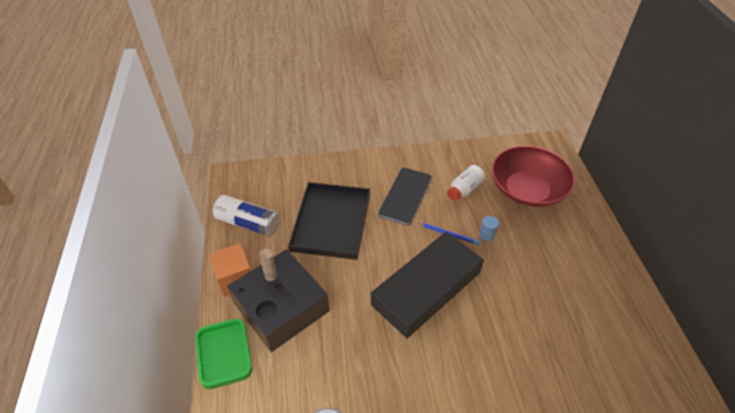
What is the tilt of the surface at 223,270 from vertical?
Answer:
about 89°
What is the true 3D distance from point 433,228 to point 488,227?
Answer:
about 11.3 cm
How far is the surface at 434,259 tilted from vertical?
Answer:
about 90°
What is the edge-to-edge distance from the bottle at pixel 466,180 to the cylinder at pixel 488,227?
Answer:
about 8.1 cm
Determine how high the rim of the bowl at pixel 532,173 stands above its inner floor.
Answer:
about 4.4 cm
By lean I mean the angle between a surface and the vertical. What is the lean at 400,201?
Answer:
about 90°
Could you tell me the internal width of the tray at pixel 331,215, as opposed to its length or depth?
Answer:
about 13.4 cm
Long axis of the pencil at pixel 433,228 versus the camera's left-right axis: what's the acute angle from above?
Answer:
about 24°
